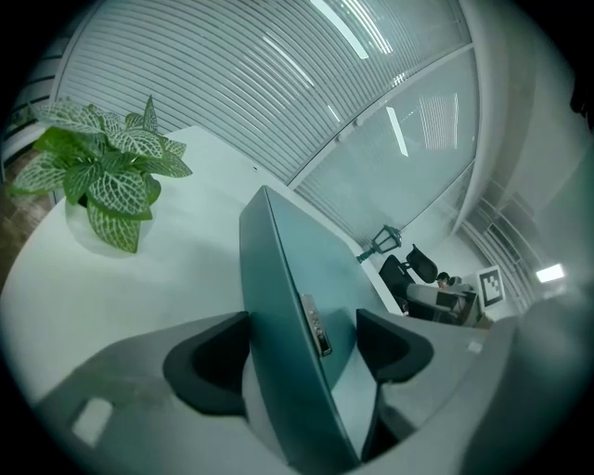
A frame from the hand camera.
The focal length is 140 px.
I want to know how far the folder at (284,296) is from the camera. (Unit: centimetres) Just the number.
Answer:
9.7
The spot at pixel (407,186) is how far from the camera? (Unit: centimetres) Just the number.
Answer:
73.7
How much distance separates the camera from the spot at pixel (229,252)? (Unit: centimetres) Just the number.
Answer:
13.9
Estimate how far from the lens the spot at pixel (333,315) is. (Unit: centimetres) Just the number.
Answer:
10.4
How much further from the lens than the spot at pixel (281,126) is the spot at pixel (412,259)? (Unit: centimetres) Just the number.
Answer:
48.5
depth from camera for the spot at pixel (172,241)
(Unit: centimetres) Just the number.
Answer:
9.5
How much distance separates the camera from the spot at pixel (339,215)? (Unit: centimetres) Just the number.
Answer:
77.1
